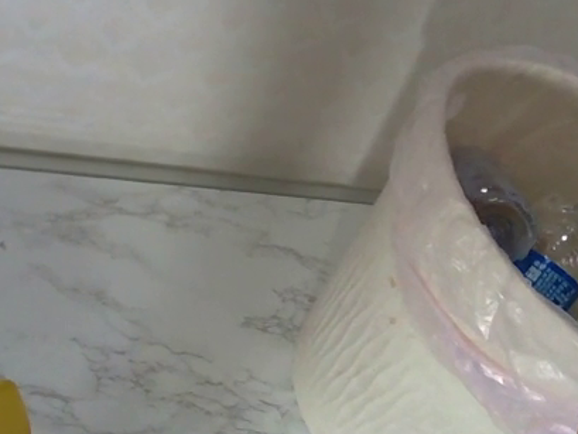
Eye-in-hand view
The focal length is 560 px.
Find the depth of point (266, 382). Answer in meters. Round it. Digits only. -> 0.51
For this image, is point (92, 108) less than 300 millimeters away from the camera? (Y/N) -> N
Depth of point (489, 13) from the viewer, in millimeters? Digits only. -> 539
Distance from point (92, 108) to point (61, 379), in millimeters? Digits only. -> 265
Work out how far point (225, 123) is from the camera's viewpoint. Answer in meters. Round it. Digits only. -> 0.60
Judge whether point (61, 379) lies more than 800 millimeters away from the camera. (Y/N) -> N
